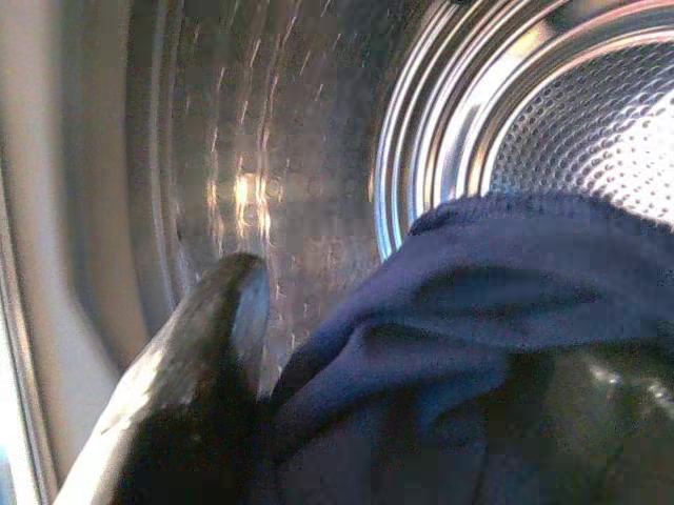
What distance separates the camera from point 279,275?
449 mm

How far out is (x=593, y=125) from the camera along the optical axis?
0.471m

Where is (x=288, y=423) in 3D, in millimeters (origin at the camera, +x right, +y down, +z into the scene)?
(-9, 29, 69)

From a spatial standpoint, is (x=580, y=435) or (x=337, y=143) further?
(x=337, y=143)

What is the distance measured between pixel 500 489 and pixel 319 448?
0.030 meters

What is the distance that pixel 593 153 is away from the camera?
0.477m

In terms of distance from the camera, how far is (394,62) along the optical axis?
48.8 cm

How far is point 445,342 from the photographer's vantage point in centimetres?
6.7

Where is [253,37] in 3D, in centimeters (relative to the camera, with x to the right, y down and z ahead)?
(-7.7, -18.6, 37.1)

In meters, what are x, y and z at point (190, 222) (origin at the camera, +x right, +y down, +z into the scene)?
(-0.131, -0.022, 0.367)

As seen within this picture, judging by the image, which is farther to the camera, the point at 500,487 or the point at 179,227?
the point at 179,227

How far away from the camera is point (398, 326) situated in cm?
6.9

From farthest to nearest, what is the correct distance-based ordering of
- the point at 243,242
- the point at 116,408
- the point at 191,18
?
1. the point at 243,242
2. the point at 191,18
3. the point at 116,408

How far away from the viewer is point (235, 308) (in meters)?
0.067

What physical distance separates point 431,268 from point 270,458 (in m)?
0.039

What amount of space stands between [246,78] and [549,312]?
0.386 metres

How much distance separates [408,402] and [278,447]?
0.022 metres

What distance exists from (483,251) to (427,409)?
2.8 centimetres

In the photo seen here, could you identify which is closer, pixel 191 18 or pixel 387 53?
pixel 191 18

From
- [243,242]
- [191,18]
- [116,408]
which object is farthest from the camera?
[243,242]

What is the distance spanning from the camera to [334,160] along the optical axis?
1.669 ft

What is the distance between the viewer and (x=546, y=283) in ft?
0.200

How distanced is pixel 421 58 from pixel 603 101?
0.205m
